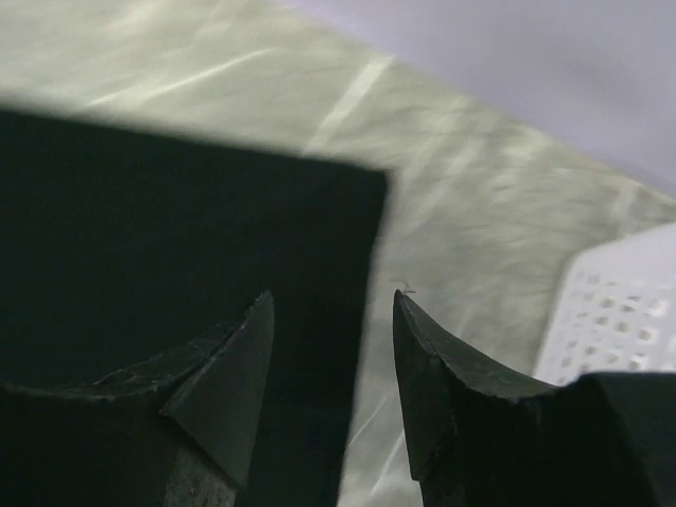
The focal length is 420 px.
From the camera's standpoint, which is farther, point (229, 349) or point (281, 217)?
point (281, 217)

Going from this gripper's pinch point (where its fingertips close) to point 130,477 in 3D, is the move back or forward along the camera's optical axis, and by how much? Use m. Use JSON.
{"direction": "back", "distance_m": 0.091}

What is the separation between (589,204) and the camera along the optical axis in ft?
0.750

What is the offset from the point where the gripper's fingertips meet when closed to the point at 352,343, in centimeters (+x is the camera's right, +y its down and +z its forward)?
(0.8, 2.6, 5.0)

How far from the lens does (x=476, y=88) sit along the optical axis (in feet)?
0.671

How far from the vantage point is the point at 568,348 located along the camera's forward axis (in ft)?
0.638

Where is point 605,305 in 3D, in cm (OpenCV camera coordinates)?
(11.3, 2.4, 18.0)

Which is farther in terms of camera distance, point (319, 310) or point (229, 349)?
point (319, 310)

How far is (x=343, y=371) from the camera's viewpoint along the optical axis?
7.82 inches

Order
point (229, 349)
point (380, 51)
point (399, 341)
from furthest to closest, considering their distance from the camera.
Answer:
point (380, 51) > point (399, 341) > point (229, 349)

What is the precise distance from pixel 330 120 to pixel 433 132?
2.04 inches

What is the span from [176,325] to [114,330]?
0.080 feet

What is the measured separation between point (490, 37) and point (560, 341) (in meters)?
0.146

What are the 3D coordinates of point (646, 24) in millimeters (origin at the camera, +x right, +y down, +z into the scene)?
(103, -78, 142)

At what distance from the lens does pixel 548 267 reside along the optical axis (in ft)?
0.735

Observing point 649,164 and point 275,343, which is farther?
point 649,164

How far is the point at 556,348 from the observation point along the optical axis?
205 mm

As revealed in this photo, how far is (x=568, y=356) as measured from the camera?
192 mm

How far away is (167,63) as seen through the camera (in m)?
0.172

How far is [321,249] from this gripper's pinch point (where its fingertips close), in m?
0.048

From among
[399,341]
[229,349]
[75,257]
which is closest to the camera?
[229,349]

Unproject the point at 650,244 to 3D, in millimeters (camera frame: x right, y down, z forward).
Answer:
(127, -3, 172)

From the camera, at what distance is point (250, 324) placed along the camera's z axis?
0.115m

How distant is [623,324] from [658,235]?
0.040 metres

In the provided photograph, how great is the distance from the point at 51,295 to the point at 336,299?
4.63 inches

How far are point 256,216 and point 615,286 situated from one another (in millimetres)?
160

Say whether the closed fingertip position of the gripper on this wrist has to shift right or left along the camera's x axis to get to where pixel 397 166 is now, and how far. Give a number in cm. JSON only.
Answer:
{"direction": "right", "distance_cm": 3.0}
